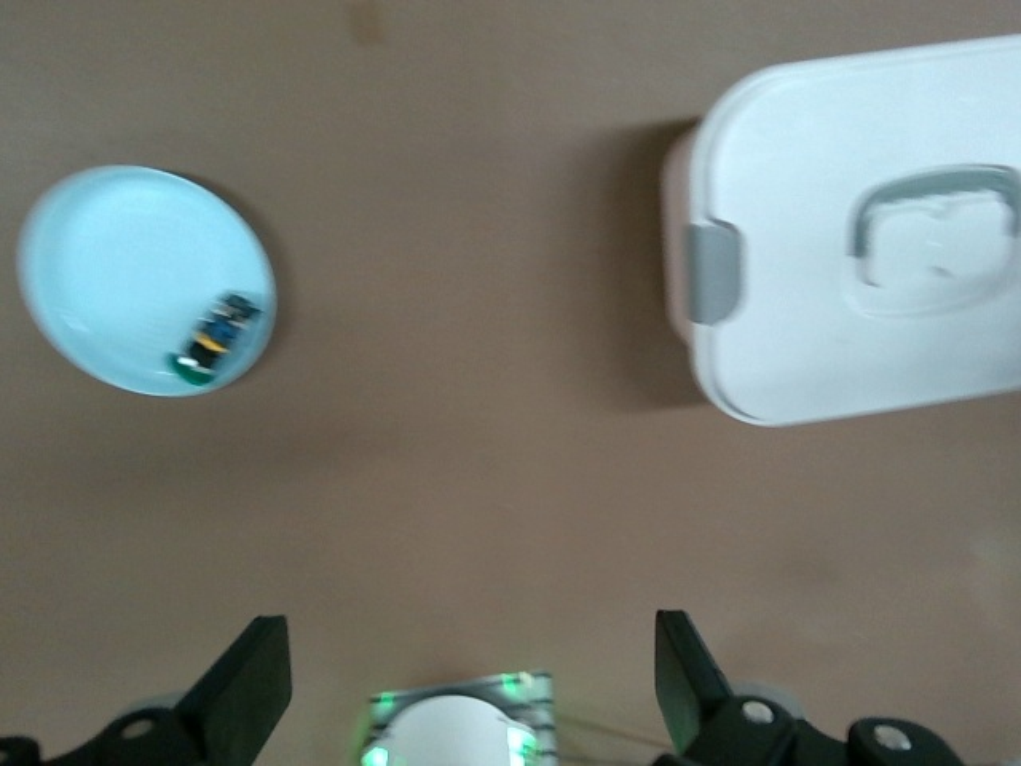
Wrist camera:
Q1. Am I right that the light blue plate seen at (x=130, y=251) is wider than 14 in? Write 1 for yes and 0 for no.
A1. 0

